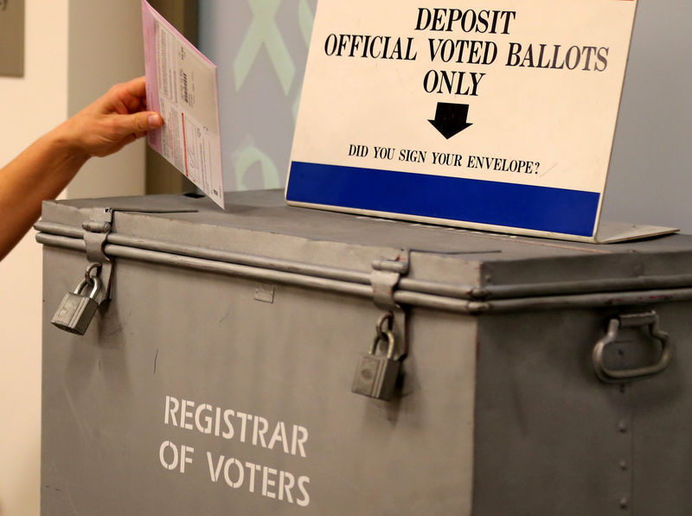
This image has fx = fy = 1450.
**From the padlock at [378, 371], how far is the metal handle at [613, 335]? In m, please.**
0.24

**What is the distance between the camera and the padlock at [378, 371]? In m, please.**
1.44

**camera to the point at [214, 276] longer than camera to the point at [653, 76]?**
No

**Need depth of the metal handle from the camera. In m, please.**
1.46

**Depth to the point at [372, 283], please. In m, please.**
1.46

